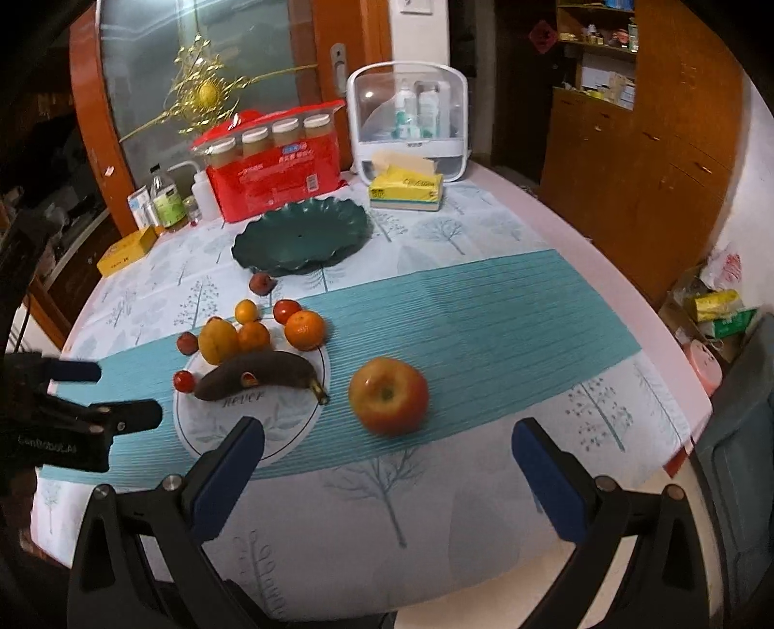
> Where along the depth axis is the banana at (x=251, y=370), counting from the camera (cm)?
approx. 28.1 cm
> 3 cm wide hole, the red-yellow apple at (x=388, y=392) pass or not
no
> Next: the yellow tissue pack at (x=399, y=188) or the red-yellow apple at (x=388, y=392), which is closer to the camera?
the red-yellow apple
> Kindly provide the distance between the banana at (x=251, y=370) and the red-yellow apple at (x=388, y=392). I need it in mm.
approx. 150 mm
